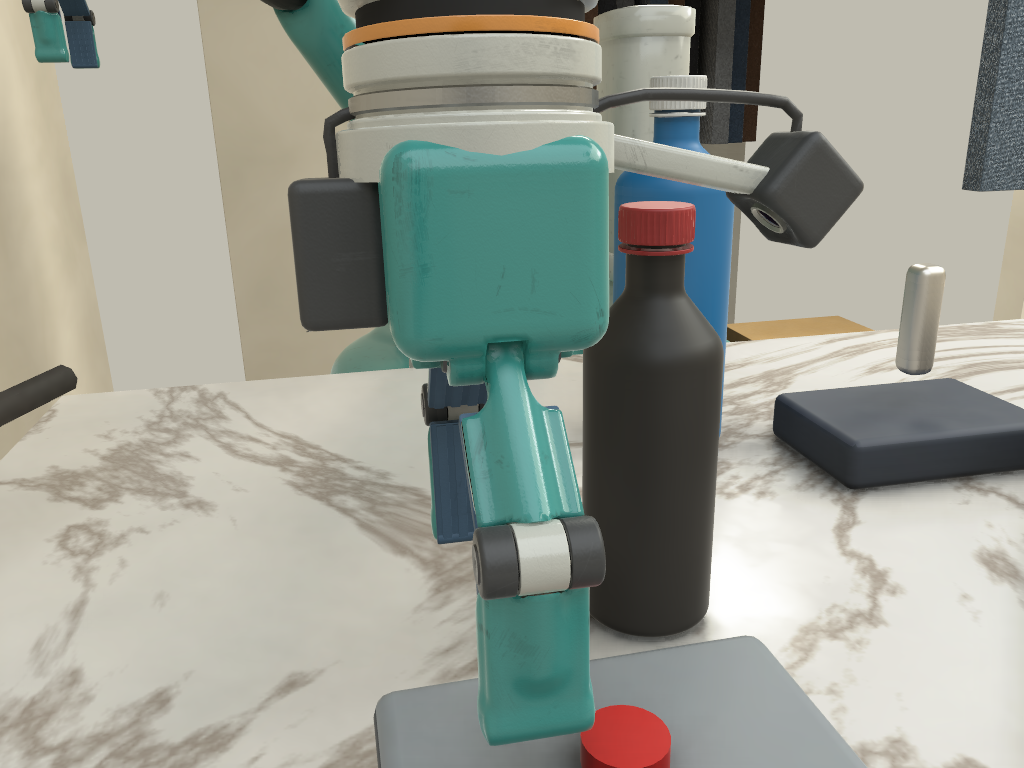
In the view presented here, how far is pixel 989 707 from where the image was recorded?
296mm

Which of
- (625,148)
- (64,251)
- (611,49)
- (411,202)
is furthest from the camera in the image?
(64,251)

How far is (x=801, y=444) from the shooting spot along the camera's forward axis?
19.77 inches

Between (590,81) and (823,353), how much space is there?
574 millimetres

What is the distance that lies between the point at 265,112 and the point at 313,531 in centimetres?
161.4

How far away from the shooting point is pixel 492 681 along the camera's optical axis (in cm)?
18.4

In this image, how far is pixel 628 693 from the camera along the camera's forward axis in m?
0.232

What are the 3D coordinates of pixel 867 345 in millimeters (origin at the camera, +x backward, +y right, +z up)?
(-734, 312, 34)

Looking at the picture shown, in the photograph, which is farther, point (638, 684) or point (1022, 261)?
point (1022, 261)

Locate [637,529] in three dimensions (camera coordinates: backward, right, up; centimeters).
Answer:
(-32.1, 4.8, -5.6)

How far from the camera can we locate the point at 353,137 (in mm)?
192

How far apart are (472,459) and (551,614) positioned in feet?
0.123

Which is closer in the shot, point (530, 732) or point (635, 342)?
point (530, 732)

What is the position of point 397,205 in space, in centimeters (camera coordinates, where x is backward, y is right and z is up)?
(-18.0, -2.5, 3.8)

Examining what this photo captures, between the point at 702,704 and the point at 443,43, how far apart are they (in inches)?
7.07

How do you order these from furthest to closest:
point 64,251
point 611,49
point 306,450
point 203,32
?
point 64,251 → point 203,32 → point 611,49 → point 306,450

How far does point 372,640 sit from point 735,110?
132.19 inches

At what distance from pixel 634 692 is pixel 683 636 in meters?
0.114

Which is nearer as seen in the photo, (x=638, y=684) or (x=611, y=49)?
(x=638, y=684)

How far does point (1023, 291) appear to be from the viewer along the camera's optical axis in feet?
7.642

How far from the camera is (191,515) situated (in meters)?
0.452

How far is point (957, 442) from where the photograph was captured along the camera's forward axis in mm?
462

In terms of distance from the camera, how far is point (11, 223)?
1699 millimetres
